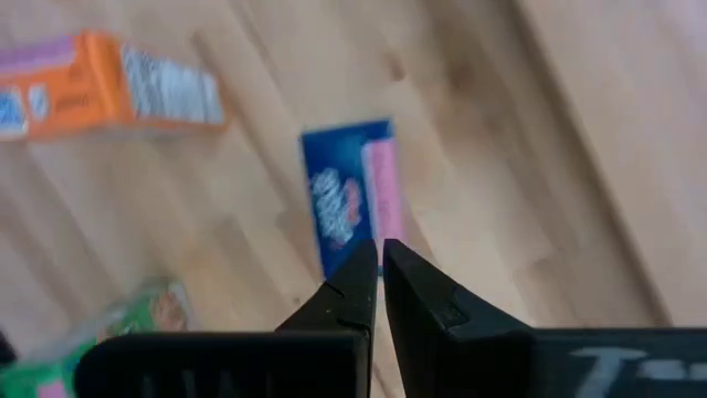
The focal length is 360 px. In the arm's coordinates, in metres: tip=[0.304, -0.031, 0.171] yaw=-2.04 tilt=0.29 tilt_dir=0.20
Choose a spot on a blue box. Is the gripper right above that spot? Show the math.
Blue box: at (348, 194)
Where the gripper would land: (395, 223)
Gap right in the image ≈ -0.020 m
Gap up in the image ≈ 0.013 m
Image right, in the arm's axes = (cos(yaw), sin(yaw)) = (cos(-2.04), sin(-2.04)) = (-0.452, -0.892)
Image up, in the arm's axes = (-sin(yaw), cos(yaw)) = (0.892, -0.452)
Move = gap right × image right + gap up × image up = -0.020 × (-0.452, -0.892) + 0.013 × (0.892, -0.452) = (0.021, 0.012) m
Goal = tip + move = (0.304, -0.031) + (0.021, 0.012) = (0.325, -0.019) m
Distance to move = √(0.021² + 0.012²) = 0.024 m
Lined up (within 0.02 m)? 0.024 ≥ 0.02, so no
